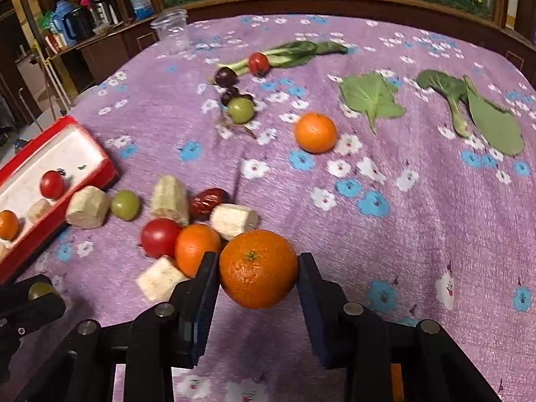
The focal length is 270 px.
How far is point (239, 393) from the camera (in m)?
0.117
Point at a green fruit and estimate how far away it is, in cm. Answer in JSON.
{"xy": [125, 202], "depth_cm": 20.1}
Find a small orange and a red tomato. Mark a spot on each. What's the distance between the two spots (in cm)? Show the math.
Small orange: pixel (195, 240), depth: about 15.3 cm
Red tomato: pixel (257, 64), depth: about 32.7 cm
Gap in the image plane: about 20.2 cm
Depth gap = 32.7 - 15.3 = 17.4 cm
Total distance = sqrt(gap in the image plane^2 + depth gap^2) = sqrt(20.2^2 + 17.4^2) = 26.7 cm
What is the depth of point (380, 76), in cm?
29.0
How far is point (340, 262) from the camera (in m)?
0.160
